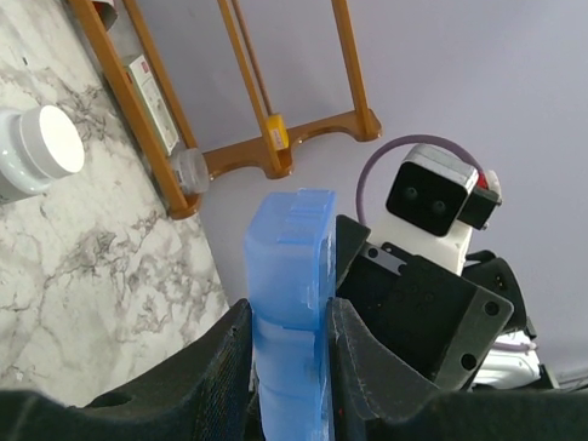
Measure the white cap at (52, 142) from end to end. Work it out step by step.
True span: about 3.8 cm
Edge pixels: (38, 106), (66, 176)
Span in pixels = sqrt((66 - 38)^2 + (176 - 106)^2) = 75 px
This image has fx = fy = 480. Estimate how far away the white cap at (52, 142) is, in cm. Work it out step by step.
Distance = focal length * true span / span in pixels = 480 * 3.8 / 75 = 24.3 cm
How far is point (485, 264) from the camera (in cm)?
34.1
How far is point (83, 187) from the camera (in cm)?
44.1
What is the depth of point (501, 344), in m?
0.499
